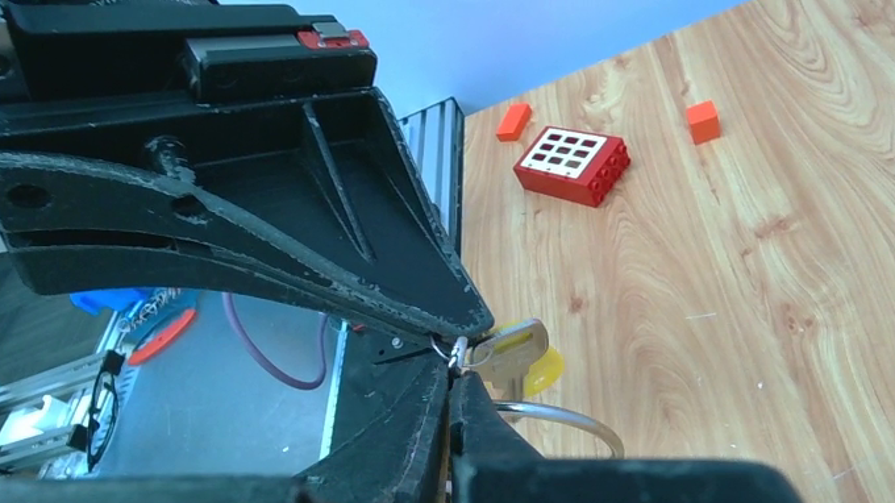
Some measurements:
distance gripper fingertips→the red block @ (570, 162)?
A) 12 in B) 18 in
B) 18 in
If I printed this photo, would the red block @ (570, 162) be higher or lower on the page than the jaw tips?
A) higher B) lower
A) higher
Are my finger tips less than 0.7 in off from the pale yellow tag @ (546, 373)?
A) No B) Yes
A) No
